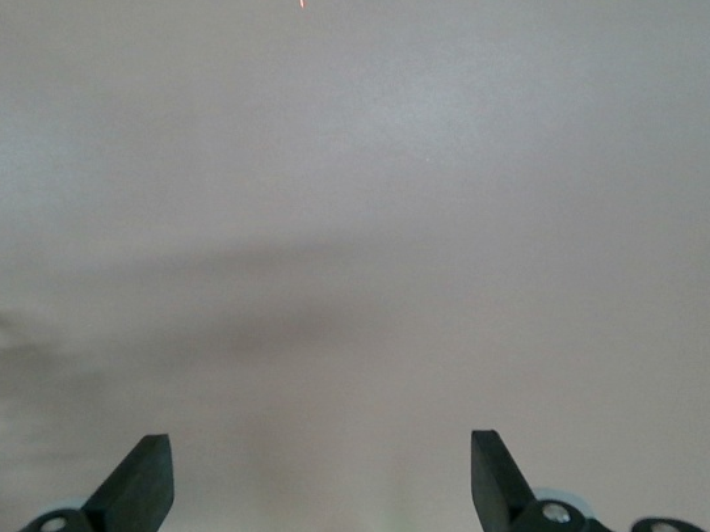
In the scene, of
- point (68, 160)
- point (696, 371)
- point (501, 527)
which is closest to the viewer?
point (501, 527)

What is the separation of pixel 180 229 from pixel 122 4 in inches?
10.45

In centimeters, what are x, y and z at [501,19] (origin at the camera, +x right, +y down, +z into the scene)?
(16.8, -28.2, 57.0)

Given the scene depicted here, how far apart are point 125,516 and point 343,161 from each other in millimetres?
519

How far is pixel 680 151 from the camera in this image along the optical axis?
0.597 m

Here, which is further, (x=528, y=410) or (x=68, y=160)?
(x=528, y=410)

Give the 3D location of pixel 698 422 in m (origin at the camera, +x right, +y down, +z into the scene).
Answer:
(0.453, 0.207, 0.666)

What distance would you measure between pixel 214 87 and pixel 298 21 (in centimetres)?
12.3

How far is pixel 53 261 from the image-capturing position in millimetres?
629

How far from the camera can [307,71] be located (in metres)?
0.583

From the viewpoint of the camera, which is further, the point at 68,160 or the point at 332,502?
the point at 332,502

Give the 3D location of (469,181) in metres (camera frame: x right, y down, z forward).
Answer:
(0.137, -0.102, 0.607)

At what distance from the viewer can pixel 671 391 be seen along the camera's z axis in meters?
0.657

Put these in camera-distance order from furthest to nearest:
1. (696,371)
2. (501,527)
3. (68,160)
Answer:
(696,371), (68,160), (501,527)

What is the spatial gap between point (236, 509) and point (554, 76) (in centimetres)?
68.7

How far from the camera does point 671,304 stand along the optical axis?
63.5cm

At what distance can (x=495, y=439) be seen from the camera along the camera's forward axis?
142 millimetres

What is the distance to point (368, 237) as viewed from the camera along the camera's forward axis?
2.039 ft

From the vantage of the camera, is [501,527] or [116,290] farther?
[116,290]

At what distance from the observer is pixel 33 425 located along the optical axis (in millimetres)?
672

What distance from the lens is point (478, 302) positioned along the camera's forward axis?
0.636m

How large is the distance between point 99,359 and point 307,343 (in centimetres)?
27.1

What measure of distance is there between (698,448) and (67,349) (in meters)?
0.838
